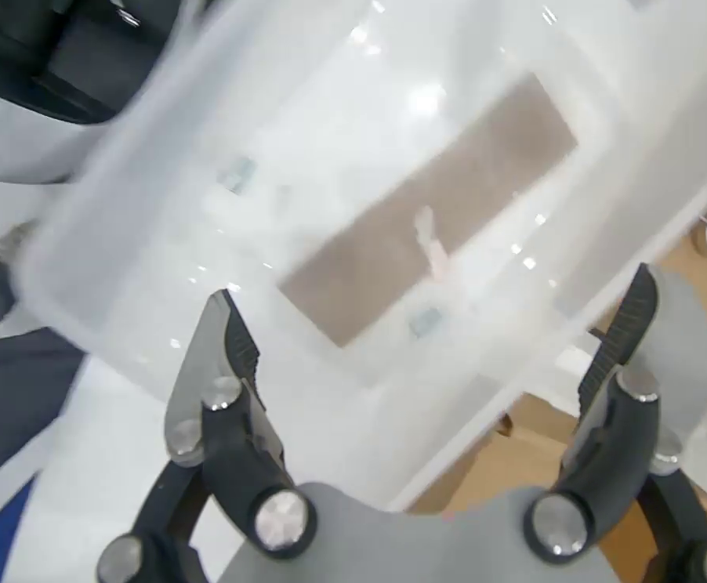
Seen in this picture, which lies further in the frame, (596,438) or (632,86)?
(632,86)

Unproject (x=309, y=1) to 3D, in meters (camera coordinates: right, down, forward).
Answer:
(-0.026, -0.166, 0.204)

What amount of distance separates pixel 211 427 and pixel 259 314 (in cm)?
18.6

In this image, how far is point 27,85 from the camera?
0.559 meters

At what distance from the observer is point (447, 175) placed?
233 millimetres

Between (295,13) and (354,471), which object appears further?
(354,471)

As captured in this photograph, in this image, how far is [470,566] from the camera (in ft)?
0.181

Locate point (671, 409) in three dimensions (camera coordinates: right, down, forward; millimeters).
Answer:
(64, 24, 67)

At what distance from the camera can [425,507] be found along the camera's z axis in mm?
252

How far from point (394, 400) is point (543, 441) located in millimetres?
109

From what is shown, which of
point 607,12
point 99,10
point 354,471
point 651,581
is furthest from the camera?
point 99,10

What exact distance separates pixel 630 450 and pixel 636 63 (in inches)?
10.75

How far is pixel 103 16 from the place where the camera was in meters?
0.565

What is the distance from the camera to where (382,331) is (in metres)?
0.267

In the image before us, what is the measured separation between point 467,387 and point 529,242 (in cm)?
11.9

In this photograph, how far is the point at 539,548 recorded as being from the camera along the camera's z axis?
0.174 feet

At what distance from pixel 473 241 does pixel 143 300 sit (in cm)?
22.3

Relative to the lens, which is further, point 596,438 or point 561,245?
point 561,245

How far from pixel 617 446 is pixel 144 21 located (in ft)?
2.487

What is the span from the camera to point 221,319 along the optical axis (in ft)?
0.347

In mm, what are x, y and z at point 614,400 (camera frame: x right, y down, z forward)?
(49, 21, 65)

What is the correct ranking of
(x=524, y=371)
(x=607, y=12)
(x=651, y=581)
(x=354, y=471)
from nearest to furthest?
1. (x=651, y=581)
2. (x=524, y=371)
3. (x=607, y=12)
4. (x=354, y=471)

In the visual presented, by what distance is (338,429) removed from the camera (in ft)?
0.964
